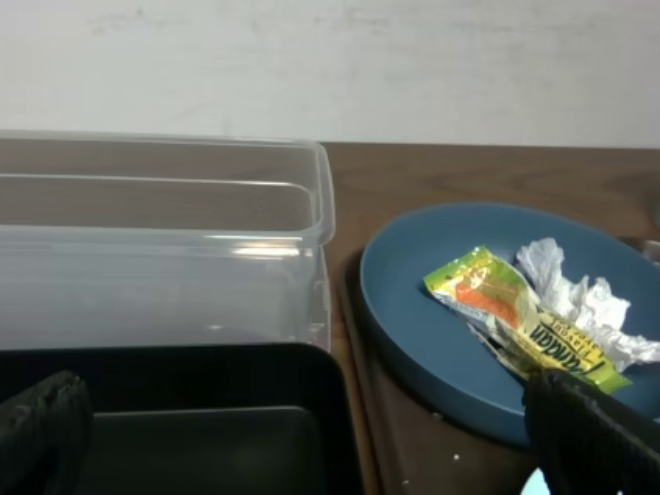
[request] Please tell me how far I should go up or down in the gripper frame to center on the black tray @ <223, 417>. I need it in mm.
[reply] 147 millimeters down
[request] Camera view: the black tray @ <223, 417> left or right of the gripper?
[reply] Left
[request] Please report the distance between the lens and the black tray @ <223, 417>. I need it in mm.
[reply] 276 millimeters
